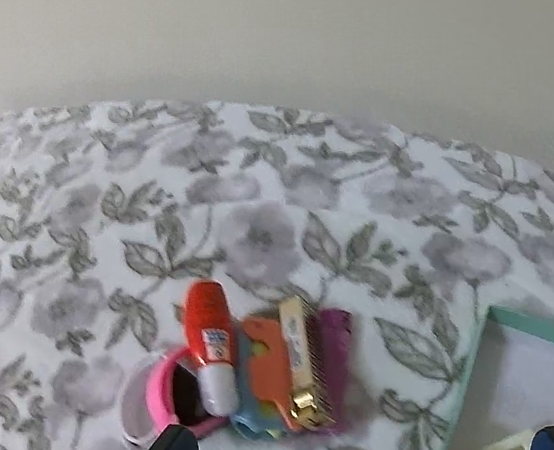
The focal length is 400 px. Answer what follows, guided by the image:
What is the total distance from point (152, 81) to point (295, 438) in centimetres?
45.9

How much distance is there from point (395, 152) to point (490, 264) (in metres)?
0.142

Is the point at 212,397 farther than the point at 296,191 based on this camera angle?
No

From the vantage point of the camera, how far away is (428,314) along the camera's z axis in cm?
23.8

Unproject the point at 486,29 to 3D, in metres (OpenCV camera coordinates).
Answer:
(0.175, -0.193, 0.299)

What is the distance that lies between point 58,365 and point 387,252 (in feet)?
0.831

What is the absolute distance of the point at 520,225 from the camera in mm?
285

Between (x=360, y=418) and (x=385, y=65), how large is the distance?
0.324 metres

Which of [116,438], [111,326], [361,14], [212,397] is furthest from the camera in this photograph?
[361,14]

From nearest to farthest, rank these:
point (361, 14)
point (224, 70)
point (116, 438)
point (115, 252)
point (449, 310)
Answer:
point (116, 438) → point (449, 310) → point (115, 252) → point (361, 14) → point (224, 70)

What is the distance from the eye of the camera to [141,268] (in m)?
0.293

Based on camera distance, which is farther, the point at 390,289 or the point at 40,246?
the point at 40,246

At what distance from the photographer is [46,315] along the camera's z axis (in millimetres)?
275

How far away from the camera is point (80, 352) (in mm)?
249

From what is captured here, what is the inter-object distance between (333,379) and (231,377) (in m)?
0.062

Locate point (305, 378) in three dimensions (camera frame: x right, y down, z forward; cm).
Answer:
(1.3, 7.8, 19.2)

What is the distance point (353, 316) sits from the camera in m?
0.244

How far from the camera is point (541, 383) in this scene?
0.191 meters

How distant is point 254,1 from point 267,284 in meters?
0.301

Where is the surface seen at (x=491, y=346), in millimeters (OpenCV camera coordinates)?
(135, 73, 214)

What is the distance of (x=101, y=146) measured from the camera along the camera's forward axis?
42.2 centimetres

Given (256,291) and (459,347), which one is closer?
(459,347)

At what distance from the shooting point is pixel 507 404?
7.36 inches
